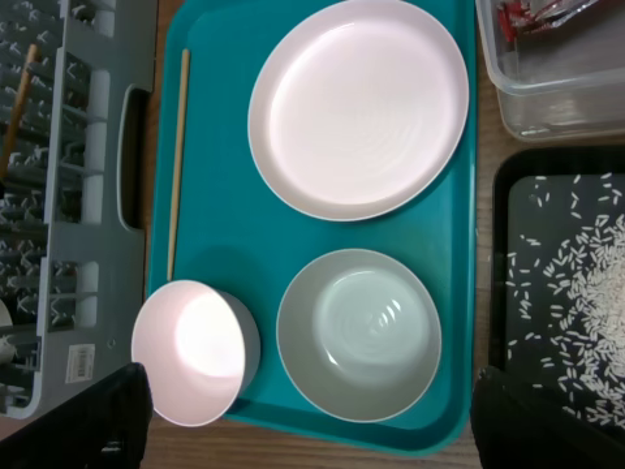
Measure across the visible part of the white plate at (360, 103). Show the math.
Physical size ≈ 18.5 cm
Opposite edges: (249, 110), (466, 110)
Size in pixels = 466 - 249 = 217 px
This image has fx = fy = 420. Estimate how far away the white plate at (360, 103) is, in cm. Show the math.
Distance = focal length * physical size / size in pixels = 420 * 18.5 / 217 = 35.8 cm
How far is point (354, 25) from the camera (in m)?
0.362
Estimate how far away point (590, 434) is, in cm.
6.3
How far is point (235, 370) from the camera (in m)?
0.384
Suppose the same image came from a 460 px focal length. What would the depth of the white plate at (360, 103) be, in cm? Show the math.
Distance = focal length * physical size / size in pixels = 460 * 18.5 / 217 = 39.2 cm
